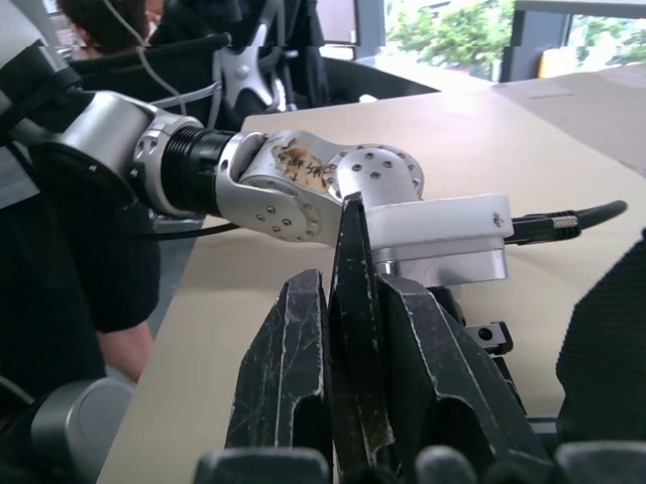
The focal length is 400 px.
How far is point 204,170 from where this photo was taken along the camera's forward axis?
23.4 cm

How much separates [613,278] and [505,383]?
3.7cm

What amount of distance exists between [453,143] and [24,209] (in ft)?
1.718

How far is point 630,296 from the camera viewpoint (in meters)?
0.076

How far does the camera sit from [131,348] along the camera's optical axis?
2.769ft

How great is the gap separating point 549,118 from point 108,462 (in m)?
0.519

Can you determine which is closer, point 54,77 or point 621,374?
point 621,374

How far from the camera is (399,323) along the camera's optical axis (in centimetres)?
7.6

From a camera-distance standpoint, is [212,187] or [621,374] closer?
[621,374]

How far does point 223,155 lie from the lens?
0.230m

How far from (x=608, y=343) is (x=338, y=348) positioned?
5.8 centimetres

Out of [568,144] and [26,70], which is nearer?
[26,70]

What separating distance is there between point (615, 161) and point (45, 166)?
0.449 metres

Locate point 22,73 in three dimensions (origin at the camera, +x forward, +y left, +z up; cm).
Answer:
(22.5, 17.3, 9.6)

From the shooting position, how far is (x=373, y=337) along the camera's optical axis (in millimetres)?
78

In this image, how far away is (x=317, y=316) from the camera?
7.0cm

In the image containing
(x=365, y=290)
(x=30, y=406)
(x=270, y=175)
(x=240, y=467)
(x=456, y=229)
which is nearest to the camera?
(x=240, y=467)

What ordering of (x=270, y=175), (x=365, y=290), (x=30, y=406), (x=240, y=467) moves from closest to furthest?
(x=240, y=467) < (x=365, y=290) < (x=270, y=175) < (x=30, y=406)

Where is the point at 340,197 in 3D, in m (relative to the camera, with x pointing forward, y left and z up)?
(0.213, -0.010, 0.023)

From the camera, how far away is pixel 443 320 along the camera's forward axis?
0.235ft

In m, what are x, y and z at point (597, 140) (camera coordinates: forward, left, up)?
(0.391, -0.275, 0.099)

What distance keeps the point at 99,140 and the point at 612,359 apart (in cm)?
26.6

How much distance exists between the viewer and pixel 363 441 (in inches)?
2.98
